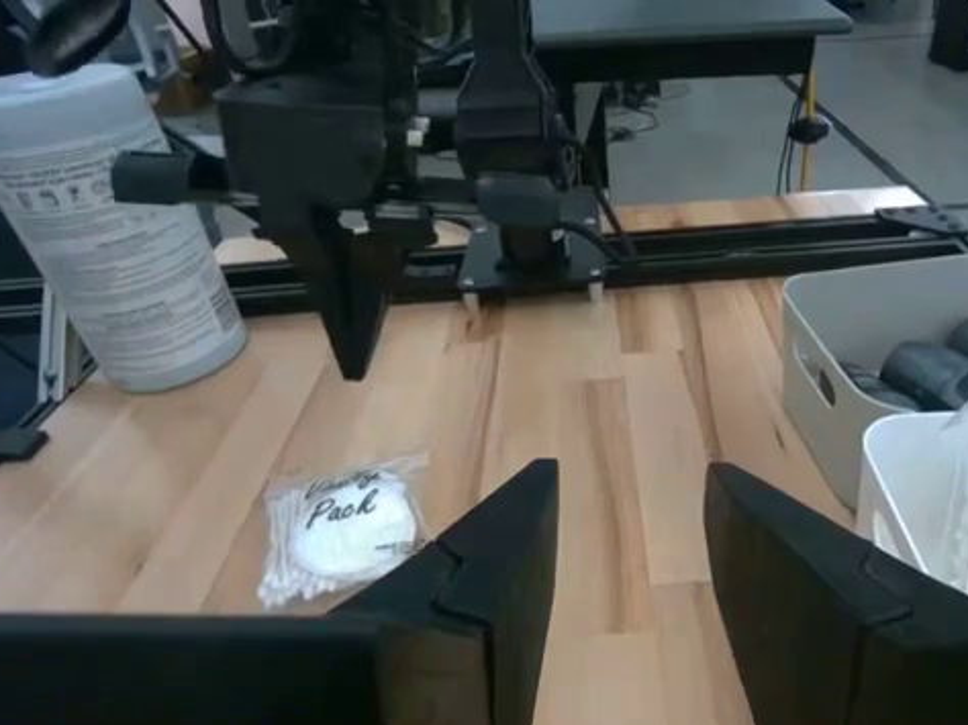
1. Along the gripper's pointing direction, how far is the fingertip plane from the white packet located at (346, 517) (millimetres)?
Around 203 mm
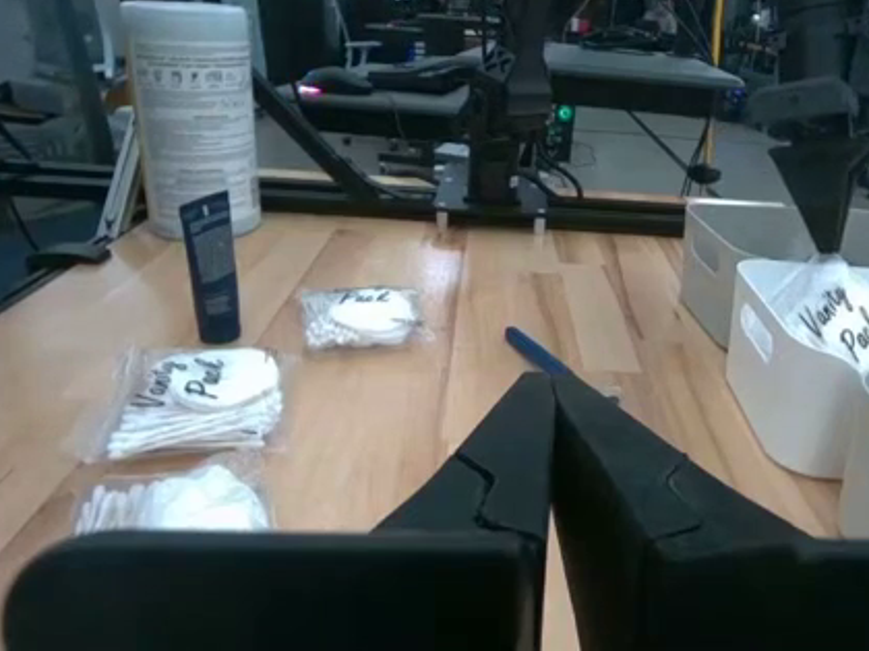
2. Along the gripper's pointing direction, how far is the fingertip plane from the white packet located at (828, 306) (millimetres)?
Around 304 mm
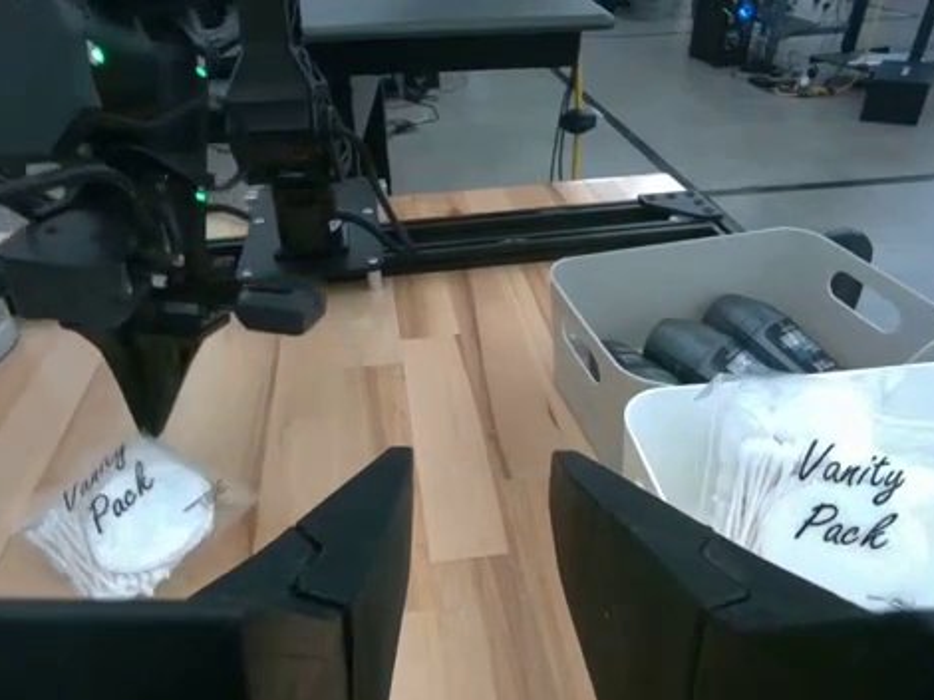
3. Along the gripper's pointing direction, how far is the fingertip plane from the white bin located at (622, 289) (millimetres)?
Around 320 mm
